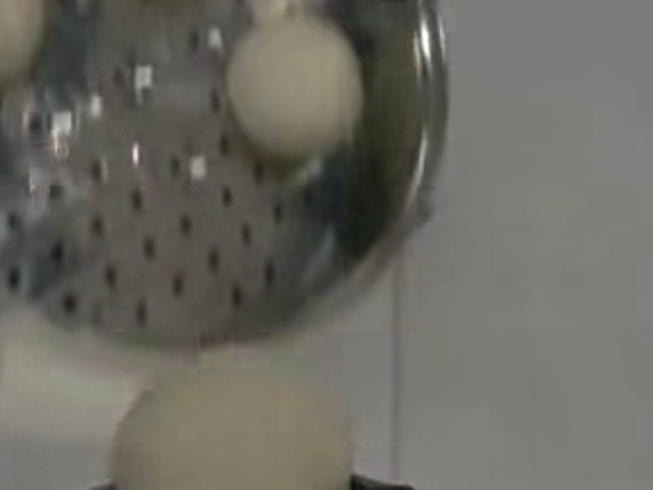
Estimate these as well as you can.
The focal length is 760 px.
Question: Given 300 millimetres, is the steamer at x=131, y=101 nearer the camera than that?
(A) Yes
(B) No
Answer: (B)

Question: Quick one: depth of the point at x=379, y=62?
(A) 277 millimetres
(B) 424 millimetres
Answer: (B)

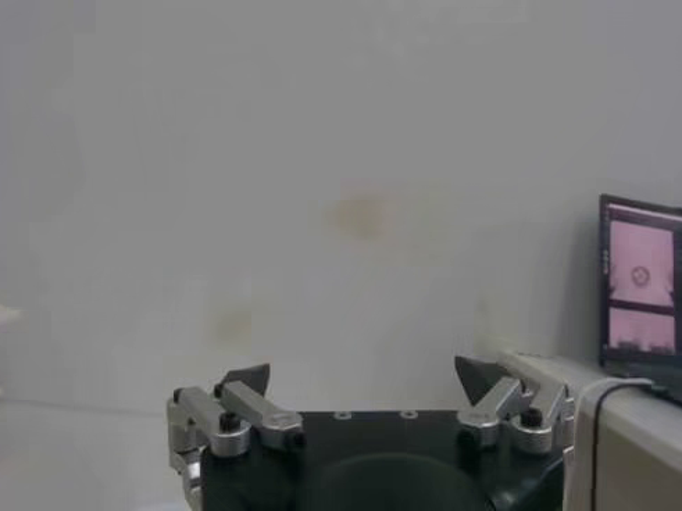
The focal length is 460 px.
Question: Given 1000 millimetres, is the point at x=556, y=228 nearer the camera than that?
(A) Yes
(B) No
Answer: (A)

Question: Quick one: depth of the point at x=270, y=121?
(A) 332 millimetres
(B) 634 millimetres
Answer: (B)

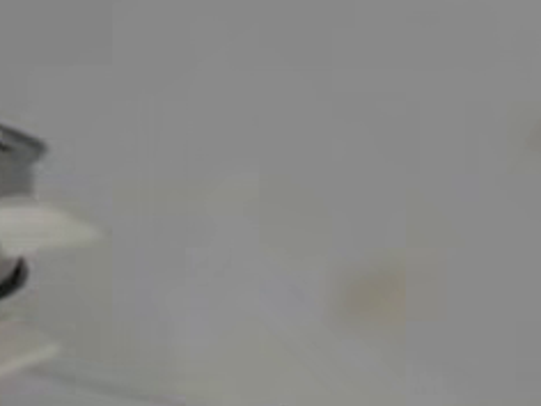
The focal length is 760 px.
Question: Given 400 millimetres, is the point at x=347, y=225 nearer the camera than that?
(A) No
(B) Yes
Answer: (A)

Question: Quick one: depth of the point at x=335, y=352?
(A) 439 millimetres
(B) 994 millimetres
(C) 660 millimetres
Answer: (C)

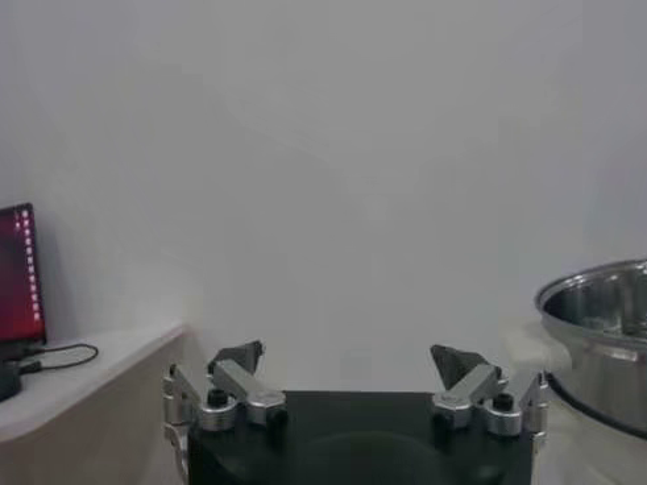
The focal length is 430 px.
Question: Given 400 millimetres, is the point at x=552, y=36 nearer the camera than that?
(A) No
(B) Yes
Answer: (A)

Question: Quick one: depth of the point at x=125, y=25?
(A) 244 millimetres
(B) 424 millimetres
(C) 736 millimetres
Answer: (C)

